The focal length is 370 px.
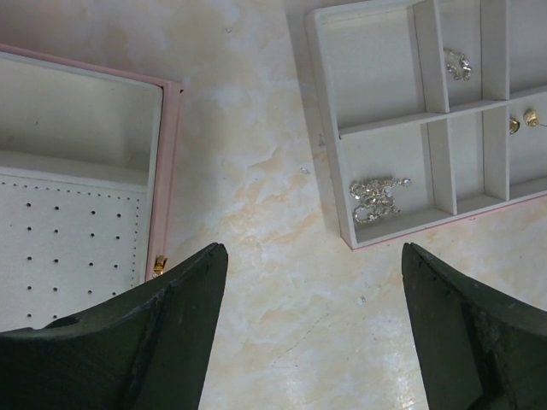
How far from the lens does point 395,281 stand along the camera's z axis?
320 millimetres

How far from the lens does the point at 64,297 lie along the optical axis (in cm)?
20.6

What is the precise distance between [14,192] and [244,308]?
180 millimetres

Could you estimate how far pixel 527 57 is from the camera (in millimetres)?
276

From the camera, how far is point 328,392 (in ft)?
1.131

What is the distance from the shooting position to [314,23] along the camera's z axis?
0.798ft

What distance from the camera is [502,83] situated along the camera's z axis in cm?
27.2

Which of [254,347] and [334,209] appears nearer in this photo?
[334,209]

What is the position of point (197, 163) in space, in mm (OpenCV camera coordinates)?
(-53, -29, 269)

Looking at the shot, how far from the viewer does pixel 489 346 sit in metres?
0.070

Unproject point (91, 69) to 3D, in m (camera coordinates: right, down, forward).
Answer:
(-0.079, -0.060, 0.171)

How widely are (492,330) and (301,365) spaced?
0.290 metres

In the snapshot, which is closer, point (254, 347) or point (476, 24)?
point (476, 24)

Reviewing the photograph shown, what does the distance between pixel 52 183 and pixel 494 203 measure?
1.012ft

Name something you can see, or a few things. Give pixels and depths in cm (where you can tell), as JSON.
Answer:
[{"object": "tray", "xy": [376, 72], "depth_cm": 26.5}, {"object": "pink box", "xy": [168, 154]}]

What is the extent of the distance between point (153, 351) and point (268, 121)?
20.4 cm

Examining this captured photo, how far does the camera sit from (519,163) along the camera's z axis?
0.992 ft

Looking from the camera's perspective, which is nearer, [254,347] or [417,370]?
[254,347]
